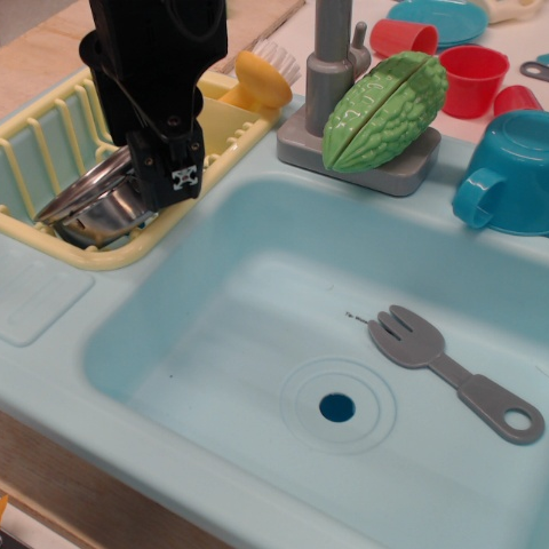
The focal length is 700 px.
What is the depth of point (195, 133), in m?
0.276
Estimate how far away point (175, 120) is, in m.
0.257
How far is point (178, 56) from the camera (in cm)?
27.3
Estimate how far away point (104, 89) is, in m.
0.315
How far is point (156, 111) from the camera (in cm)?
26.0
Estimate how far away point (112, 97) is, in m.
0.321
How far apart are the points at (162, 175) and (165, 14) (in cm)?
6.3
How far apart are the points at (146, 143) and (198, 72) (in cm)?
3.5
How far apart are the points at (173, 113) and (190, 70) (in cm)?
2.6
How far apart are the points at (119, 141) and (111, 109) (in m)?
0.020
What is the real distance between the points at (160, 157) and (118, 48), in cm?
4.4
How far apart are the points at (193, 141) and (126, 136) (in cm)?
7.4
